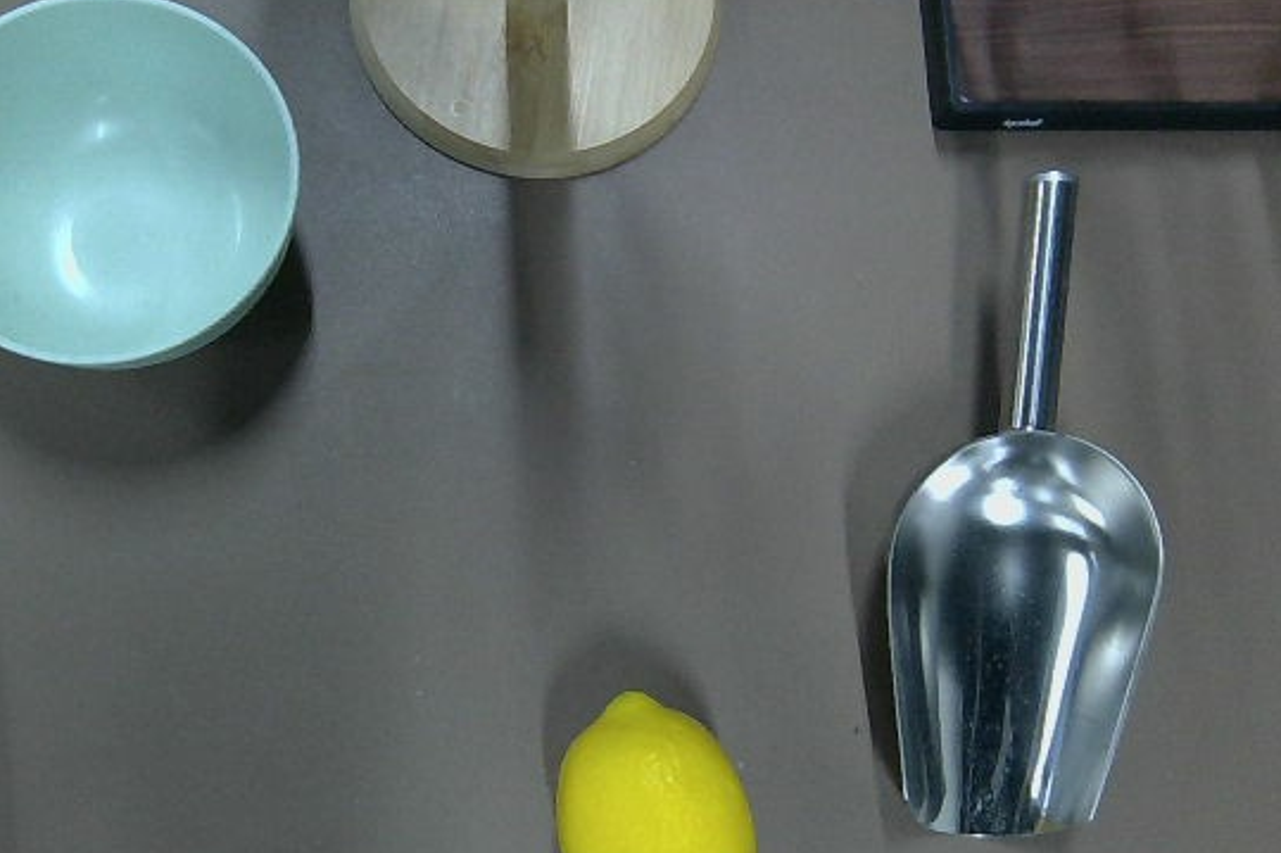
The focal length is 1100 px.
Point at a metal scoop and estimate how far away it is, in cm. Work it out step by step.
Pixel: (1030, 547)
Endpoints: (1025, 212), (1025, 832)
Size in pixels = 832 - 212 = 620 px
True size ≈ 22.3 cm
Depth = focal length · true size / size in pixels = 1100 · 22.3 / 620 = 39.6 cm
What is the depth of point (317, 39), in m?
0.445
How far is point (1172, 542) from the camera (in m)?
0.428
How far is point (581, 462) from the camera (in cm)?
42.1
